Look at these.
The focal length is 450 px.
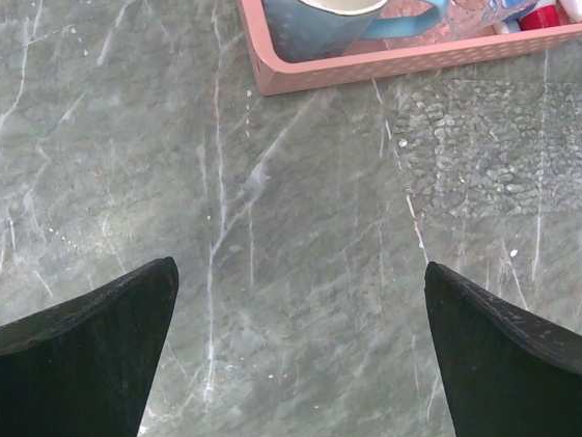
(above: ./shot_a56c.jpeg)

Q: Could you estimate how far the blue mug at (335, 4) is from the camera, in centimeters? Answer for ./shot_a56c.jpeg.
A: ~23.7 centimeters
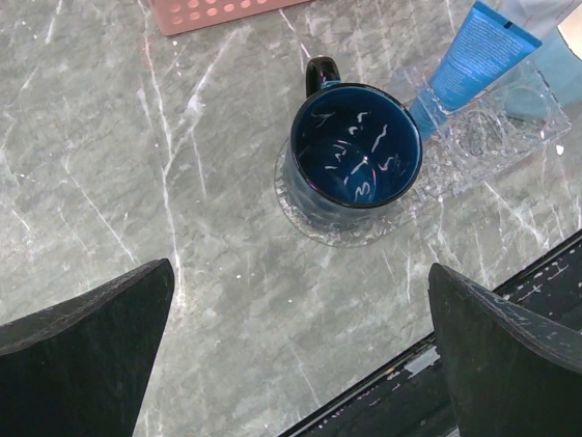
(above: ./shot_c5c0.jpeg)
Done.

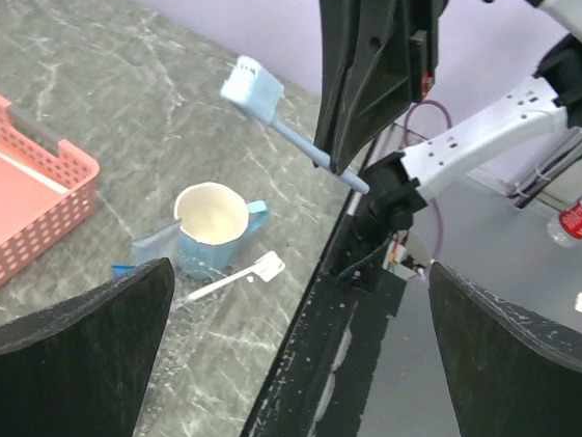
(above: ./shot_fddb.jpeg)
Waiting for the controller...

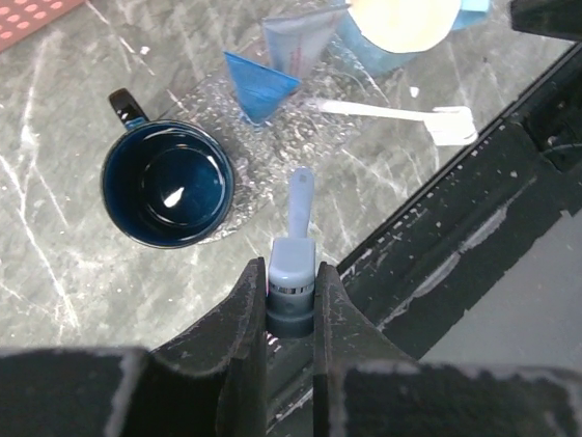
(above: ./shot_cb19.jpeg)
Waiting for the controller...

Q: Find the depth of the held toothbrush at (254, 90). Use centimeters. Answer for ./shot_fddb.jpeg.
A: ~20.2 centimeters
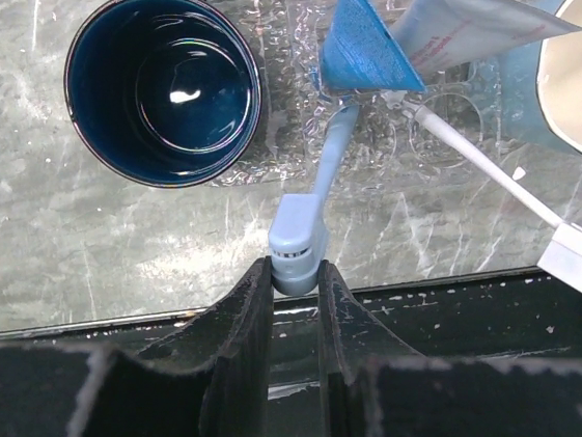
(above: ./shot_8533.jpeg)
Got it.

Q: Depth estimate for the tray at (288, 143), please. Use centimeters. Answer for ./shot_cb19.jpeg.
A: ~40.8 centimeters
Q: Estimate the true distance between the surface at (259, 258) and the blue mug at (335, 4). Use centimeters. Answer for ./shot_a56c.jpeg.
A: ~17.9 centimeters
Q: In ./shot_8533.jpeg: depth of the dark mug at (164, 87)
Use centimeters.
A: ~28.1 centimeters
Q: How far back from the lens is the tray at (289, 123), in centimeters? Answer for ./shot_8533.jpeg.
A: ~30.1 centimeters
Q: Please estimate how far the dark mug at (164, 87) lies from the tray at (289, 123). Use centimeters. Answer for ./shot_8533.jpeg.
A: ~8.2 centimeters
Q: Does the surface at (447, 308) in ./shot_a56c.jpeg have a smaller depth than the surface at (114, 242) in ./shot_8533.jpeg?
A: yes
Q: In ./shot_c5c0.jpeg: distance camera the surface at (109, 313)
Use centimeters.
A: ~10.8 centimeters
